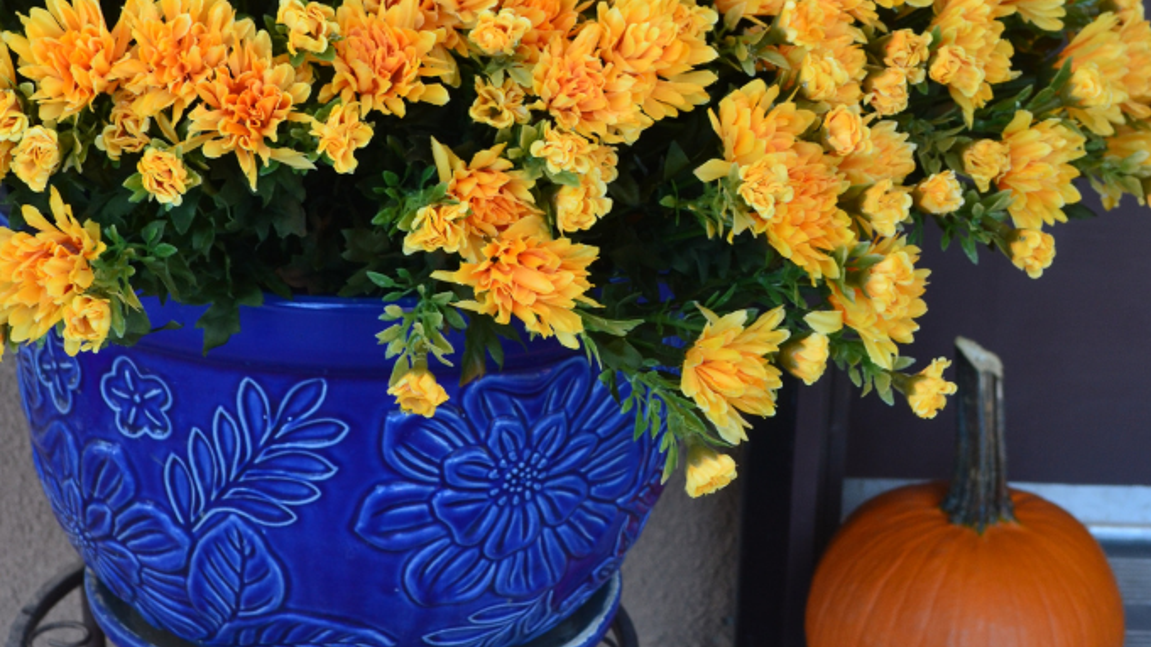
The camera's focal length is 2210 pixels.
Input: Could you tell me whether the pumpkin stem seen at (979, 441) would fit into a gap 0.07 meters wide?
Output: Yes.
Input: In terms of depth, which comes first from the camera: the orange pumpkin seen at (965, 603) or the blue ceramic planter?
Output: The blue ceramic planter.
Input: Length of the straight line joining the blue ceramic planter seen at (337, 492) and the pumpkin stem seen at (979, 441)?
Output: 0.5 meters.
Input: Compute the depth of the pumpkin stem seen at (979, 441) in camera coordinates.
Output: 1.5 meters.
